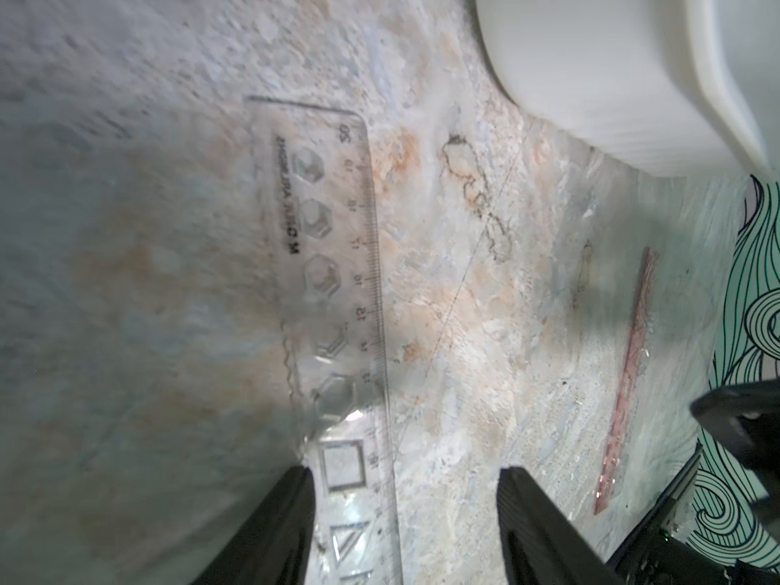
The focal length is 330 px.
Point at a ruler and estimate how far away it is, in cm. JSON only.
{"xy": [309, 143], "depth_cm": 8.6}
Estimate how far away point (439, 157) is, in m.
0.11
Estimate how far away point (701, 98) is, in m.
0.09
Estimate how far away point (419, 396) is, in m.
0.12
